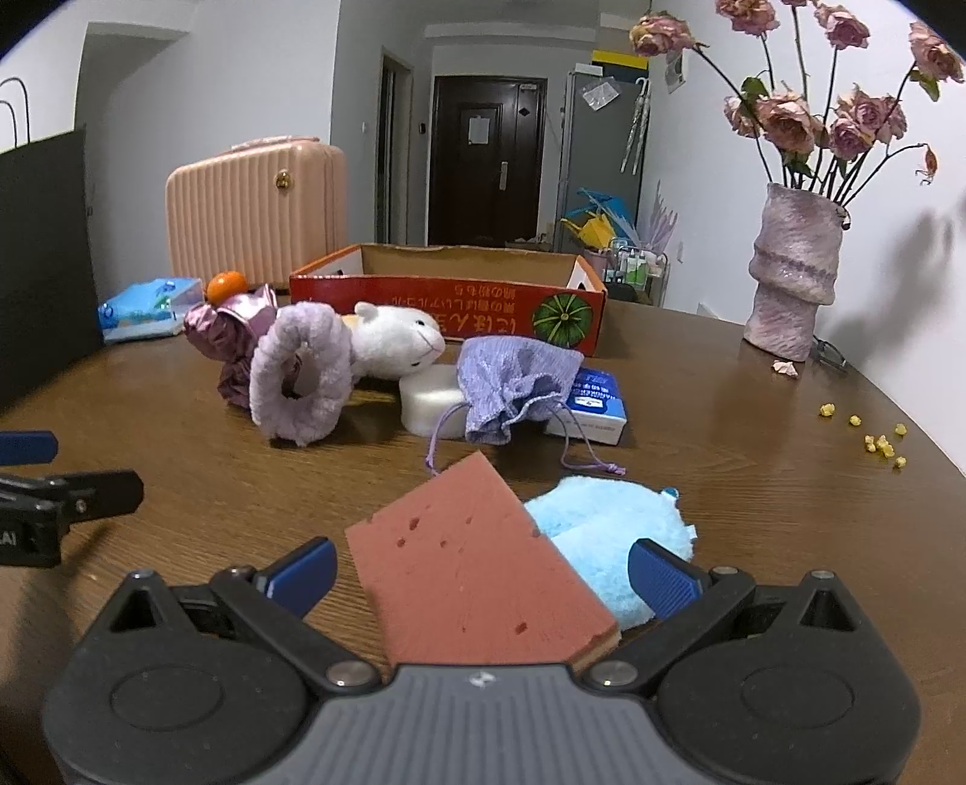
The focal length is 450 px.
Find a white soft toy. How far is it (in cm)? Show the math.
Position in the image: (396, 342)
Edges: (351, 341), (443, 339)
Size in the image = √((443 - 351)² + (341 - 339)²) = 92 px
Real size ≈ 6.0 cm
Distance = focal length × real size / size in the image = 450 × 6.0 / 92 = 29.3 cm
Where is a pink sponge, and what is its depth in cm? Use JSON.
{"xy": [477, 574], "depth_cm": 14.8}
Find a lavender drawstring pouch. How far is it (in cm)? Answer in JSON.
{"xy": [514, 387], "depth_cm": 25.7}
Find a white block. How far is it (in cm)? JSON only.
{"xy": [432, 399], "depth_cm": 28.6}
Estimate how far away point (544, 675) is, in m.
0.056
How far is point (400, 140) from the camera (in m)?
3.333
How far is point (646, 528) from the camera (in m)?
0.177
